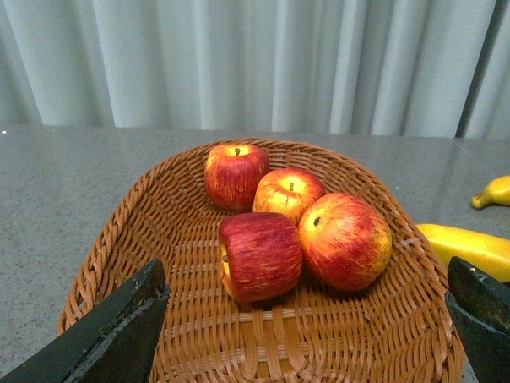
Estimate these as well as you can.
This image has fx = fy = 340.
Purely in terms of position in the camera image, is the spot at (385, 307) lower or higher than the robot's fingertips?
In the camera image, the spot at (385, 307) appears lower than the robot's fingertips.

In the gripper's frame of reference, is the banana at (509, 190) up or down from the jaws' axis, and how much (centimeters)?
It's 13.5 cm down.

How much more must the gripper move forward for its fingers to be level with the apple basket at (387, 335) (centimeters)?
About 6.8 cm along the axis.

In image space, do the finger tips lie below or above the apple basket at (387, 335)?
In the frame, the finger tips are above the apple basket at (387, 335).

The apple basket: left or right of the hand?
Should be right.

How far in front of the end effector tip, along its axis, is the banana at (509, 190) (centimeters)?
Around 27.9 cm to go.

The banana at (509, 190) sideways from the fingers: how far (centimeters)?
28.7 cm to the right or so.

